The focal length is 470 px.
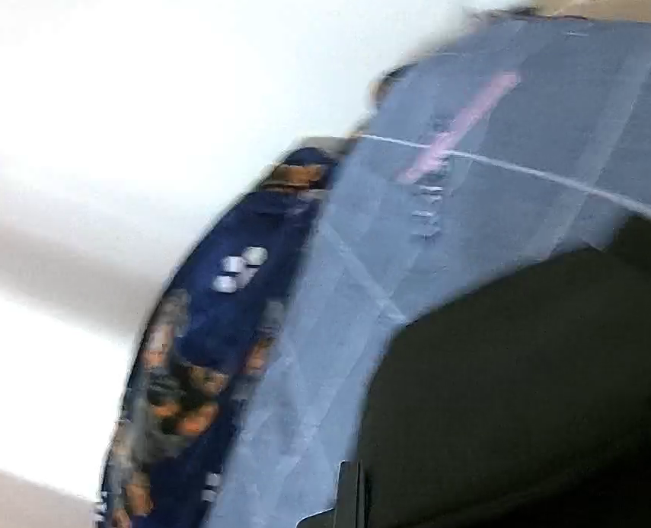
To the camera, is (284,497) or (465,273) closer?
(465,273)

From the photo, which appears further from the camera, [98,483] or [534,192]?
[98,483]

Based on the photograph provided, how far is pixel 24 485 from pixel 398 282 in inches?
34.11

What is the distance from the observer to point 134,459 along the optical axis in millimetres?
601

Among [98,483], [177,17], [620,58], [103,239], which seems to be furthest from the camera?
[98,483]

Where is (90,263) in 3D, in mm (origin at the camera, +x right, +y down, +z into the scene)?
(-357, -14, 655)

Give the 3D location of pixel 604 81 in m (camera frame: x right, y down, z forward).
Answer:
(0.147, -0.109, 0.211)

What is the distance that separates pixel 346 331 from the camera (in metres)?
0.383

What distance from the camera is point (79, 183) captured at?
0.621 meters

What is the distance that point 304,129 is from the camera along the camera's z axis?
26.12 inches

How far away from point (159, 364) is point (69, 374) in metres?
0.251

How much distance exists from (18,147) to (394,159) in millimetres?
549

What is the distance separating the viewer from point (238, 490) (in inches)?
19.00

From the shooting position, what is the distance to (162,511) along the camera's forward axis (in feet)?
1.846

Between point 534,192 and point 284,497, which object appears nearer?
point 534,192

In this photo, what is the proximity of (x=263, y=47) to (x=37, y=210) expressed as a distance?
1.323 ft

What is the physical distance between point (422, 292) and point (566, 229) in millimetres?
115

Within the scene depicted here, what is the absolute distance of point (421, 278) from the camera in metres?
0.309

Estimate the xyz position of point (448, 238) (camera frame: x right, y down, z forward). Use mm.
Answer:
(78, -18, 296)

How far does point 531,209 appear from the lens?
0.232 metres

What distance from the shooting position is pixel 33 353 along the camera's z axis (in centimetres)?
66.8

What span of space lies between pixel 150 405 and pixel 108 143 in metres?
0.373

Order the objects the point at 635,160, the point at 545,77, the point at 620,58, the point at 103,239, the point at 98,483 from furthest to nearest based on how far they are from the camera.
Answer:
1. the point at 98,483
2. the point at 103,239
3. the point at 545,77
4. the point at 620,58
5. the point at 635,160
